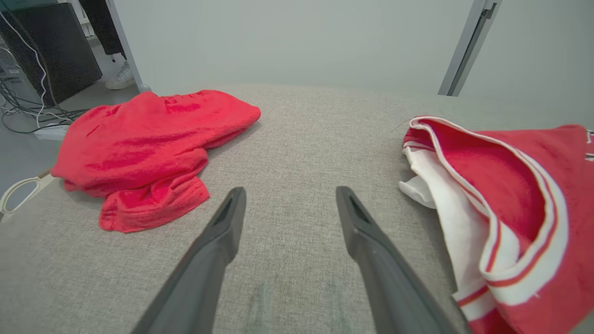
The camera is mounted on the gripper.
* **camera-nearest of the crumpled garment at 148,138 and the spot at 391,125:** crumpled garment at 148,138
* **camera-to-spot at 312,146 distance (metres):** 0.26
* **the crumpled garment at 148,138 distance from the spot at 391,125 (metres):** 0.27
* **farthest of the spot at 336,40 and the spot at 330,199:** spot at 336,40
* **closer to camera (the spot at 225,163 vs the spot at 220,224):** spot at 220,224
